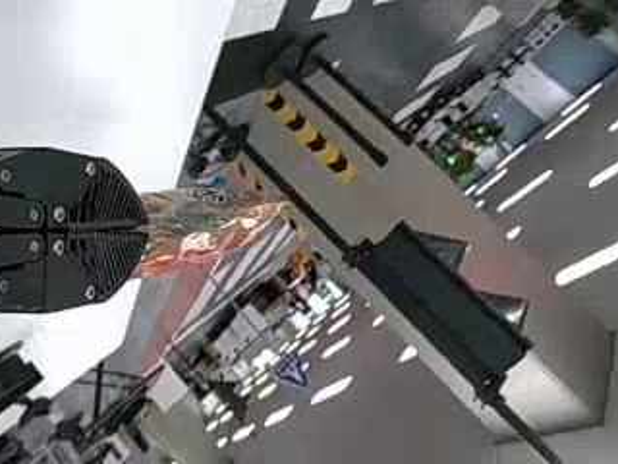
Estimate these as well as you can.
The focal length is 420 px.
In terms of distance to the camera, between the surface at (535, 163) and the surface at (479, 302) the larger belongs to the surface at (535, 163).
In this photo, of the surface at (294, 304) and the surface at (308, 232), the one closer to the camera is the surface at (308, 232).
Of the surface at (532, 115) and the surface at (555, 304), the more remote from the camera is the surface at (532, 115).
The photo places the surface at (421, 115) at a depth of 949cm.
